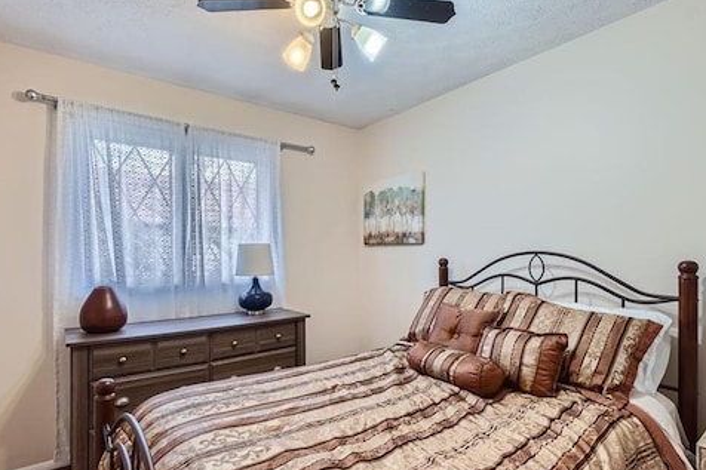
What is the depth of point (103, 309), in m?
2.36
